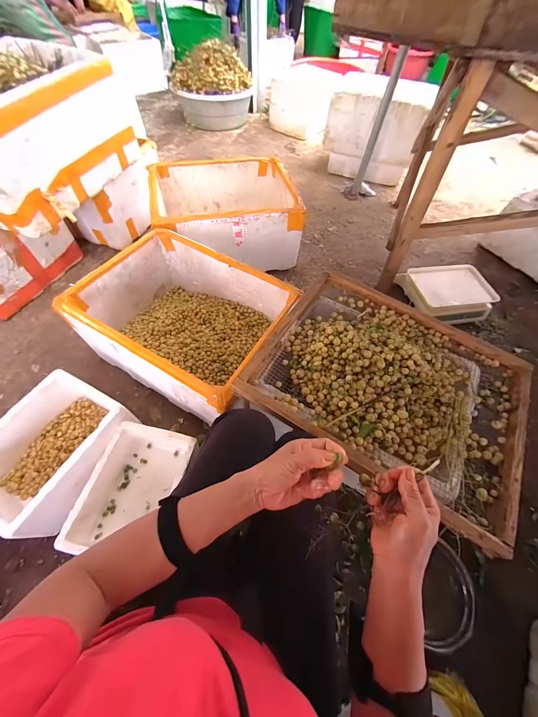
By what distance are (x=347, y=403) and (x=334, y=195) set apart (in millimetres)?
1497

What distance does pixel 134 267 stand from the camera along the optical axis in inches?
34.89

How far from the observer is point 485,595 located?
29.48 inches

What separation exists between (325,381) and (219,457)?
0.28 meters

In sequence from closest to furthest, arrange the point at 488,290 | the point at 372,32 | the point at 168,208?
the point at 372,32, the point at 488,290, the point at 168,208

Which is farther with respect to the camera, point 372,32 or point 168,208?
point 168,208

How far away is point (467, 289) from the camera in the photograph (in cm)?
112.8

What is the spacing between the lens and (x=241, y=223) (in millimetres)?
1005

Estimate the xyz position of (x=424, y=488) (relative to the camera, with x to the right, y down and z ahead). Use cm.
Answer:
(17.9, 15.0, 30.8)

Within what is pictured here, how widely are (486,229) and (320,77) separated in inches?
65.18

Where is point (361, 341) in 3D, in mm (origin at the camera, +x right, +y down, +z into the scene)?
(217, -39, 625)

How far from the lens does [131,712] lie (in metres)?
0.17

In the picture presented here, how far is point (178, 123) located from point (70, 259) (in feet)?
5.01

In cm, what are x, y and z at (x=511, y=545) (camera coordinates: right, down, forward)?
(41.9, 32.3, 46.3)

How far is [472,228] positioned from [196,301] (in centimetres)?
99.1

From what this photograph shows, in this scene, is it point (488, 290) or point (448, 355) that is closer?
point (448, 355)

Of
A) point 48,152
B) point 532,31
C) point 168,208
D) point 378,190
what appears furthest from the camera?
point 378,190

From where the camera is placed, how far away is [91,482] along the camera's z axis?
0.64 metres

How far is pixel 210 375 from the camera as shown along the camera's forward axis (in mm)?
773

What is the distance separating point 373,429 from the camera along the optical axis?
56.0 cm

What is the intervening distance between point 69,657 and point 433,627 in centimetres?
88.0

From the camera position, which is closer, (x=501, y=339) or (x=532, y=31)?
(x=532, y=31)

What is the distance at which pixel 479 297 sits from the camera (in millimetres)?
1106
